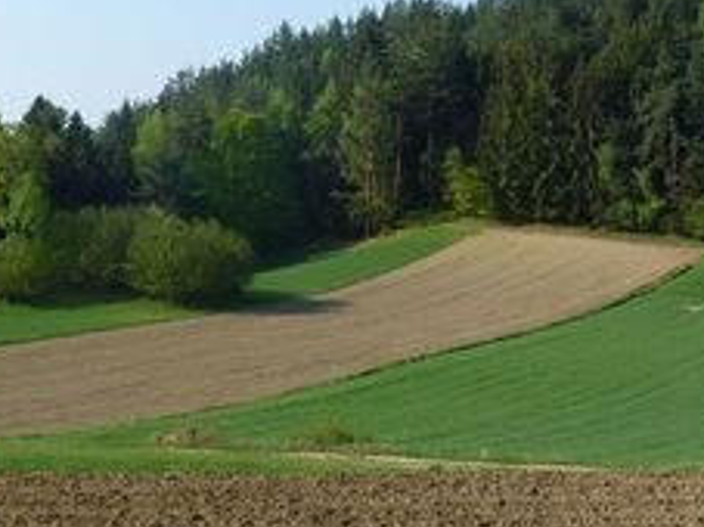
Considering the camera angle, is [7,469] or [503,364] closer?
[7,469]

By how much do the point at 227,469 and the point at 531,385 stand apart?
3162 centimetres

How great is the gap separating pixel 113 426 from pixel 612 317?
3357cm

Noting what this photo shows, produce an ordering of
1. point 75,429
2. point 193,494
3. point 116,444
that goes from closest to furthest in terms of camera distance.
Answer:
point 193,494 → point 116,444 → point 75,429

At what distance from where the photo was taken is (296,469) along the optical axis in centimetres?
3315

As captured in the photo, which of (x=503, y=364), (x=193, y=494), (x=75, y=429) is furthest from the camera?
(x=503, y=364)

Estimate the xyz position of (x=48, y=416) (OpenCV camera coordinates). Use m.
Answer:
(-10.32, 5.21, 56.01)

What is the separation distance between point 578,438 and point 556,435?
0.77 metres

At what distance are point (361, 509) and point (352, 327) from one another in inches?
2029

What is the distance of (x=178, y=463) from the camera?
110ft

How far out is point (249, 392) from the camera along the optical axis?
61743 millimetres

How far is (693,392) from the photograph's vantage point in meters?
62.2

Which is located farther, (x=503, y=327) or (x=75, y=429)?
(x=503, y=327)

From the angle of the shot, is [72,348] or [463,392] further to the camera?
[72,348]

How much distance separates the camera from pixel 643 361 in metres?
68.7

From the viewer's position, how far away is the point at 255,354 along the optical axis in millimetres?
71206

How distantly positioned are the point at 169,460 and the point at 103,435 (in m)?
16.3

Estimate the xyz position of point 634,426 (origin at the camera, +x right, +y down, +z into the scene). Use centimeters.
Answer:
(918, 531, 5467)

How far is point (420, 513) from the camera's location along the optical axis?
1106 inches

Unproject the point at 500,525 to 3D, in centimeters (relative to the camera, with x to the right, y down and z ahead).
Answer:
(242, 429, 2732)

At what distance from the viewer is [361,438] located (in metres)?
48.6

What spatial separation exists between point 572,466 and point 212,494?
1130 centimetres

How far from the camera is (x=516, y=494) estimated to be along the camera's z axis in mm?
30203
